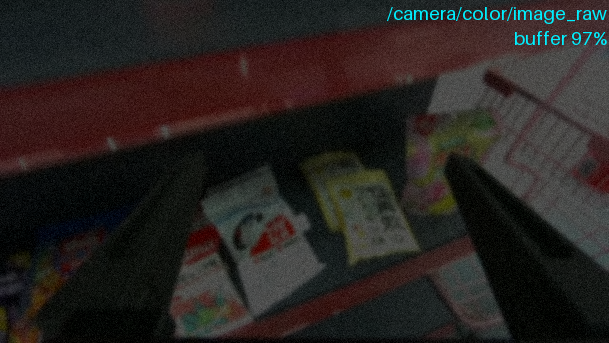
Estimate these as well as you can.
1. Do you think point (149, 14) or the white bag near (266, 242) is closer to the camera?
Point (149, 14).
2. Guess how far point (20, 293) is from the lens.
49.1cm.
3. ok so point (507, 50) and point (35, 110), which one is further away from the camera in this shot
Point (507, 50).
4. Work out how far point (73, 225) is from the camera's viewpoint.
55.7cm.
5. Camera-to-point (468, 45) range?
23.9cm.
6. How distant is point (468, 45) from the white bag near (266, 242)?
40.6cm.
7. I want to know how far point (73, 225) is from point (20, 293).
12.2cm.
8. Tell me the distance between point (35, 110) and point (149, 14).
11.6cm.
